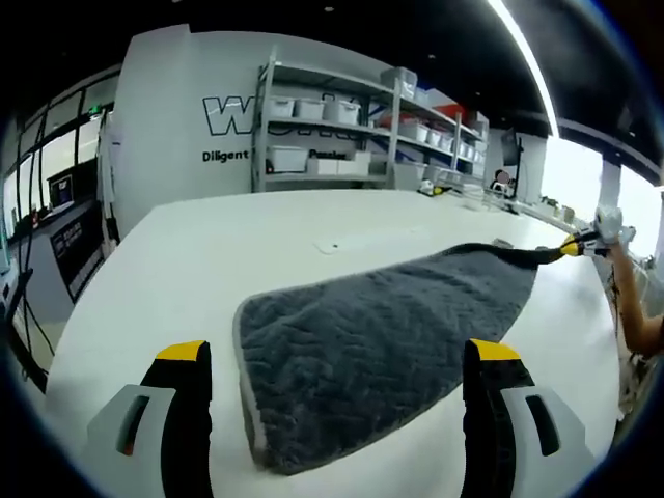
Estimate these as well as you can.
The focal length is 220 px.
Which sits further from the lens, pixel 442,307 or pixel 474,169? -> Pixel 474,169.
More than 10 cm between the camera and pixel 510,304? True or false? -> True.
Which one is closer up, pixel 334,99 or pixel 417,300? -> Pixel 417,300.
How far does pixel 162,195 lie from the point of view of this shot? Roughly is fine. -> About 178 cm.
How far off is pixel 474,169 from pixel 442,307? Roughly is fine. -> About 519 cm.
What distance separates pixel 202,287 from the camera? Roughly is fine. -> About 26 cm.
